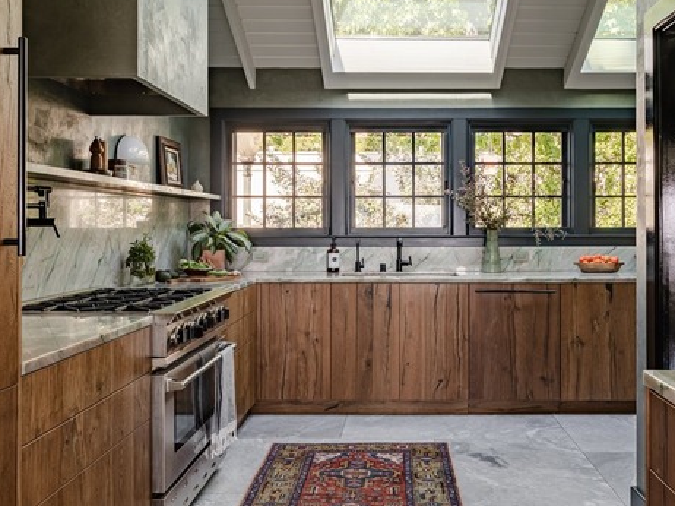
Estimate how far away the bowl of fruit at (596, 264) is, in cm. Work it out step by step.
Opposite edges: (575, 263), (624, 263)
Actual size ≈ 33.7 cm
Apparent size = 624 - 575 = 49 px
Focal length ≈ 670 px
Distance from the camera = focal length × actual size / apparent size = 670 × 33.7 / 49 = 460.8 cm
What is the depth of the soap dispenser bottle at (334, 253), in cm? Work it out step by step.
Opposite edges: (333, 237), (333, 274)
Actual size ≈ 26.7 cm
Apparent size = 274 - 237 = 37 px
Distance from the camera = focal length × actual size / apparent size = 670 × 26.7 / 37 = 483.5 cm
